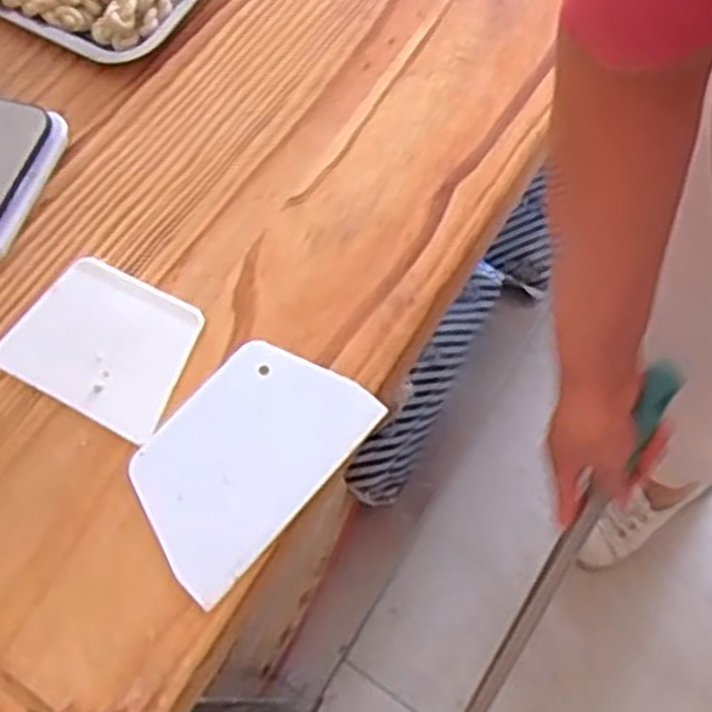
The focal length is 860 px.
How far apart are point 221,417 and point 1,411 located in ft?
0.492

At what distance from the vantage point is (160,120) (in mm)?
675

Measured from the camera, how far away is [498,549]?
1.183 metres

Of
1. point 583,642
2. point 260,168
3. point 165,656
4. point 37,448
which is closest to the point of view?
point 165,656

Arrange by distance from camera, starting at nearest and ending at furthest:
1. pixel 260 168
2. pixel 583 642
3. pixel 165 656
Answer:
pixel 165 656 → pixel 260 168 → pixel 583 642

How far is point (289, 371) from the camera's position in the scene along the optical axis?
586mm

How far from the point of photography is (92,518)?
568mm

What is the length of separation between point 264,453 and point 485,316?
1.912ft

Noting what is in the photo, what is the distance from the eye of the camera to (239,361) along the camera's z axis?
59.2 centimetres

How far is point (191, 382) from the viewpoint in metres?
0.593

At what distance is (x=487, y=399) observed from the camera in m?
1.195

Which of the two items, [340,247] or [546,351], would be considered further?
[546,351]

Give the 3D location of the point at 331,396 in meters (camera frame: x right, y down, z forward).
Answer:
(-0.015, 0.025, 0.575)

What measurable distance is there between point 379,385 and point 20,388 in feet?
0.797

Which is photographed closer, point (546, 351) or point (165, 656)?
point (165, 656)

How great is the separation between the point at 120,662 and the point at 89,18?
48.8cm

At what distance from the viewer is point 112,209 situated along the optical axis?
0.654 m

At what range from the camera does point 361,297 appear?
60.5 cm

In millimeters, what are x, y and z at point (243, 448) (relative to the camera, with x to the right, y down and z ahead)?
(-71, 57, 575)

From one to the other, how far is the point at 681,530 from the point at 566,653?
217mm

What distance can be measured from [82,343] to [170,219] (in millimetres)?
111

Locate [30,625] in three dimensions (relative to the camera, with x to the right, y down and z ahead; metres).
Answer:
(-0.189, 0.153, 0.546)
